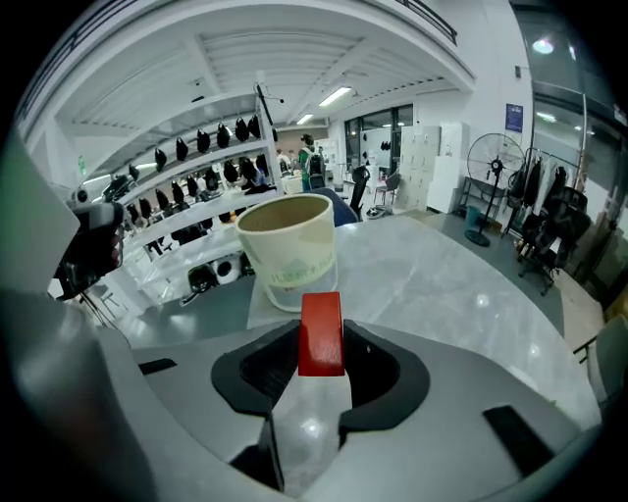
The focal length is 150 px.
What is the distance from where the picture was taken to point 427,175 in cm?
238.7

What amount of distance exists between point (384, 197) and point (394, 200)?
37.5cm

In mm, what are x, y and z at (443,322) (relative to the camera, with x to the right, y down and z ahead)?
(236, 142, 225)

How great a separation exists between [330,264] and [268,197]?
1.12 m

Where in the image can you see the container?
(290, 250)

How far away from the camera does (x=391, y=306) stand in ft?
0.91

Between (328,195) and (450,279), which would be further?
(328,195)

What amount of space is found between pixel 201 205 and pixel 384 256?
6.001ft

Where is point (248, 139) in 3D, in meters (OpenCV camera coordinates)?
(-0.805, -1.206, 1.302)

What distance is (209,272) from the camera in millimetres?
1435

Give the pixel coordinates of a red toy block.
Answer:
[320, 334]

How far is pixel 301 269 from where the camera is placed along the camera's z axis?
0.744 feet

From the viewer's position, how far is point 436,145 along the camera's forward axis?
195.9 cm

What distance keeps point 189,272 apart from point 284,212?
5.784ft

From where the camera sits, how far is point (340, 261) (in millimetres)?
410

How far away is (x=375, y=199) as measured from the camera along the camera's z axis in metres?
3.60

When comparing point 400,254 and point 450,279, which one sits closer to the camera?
point 450,279

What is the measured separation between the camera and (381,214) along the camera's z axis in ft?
9.36
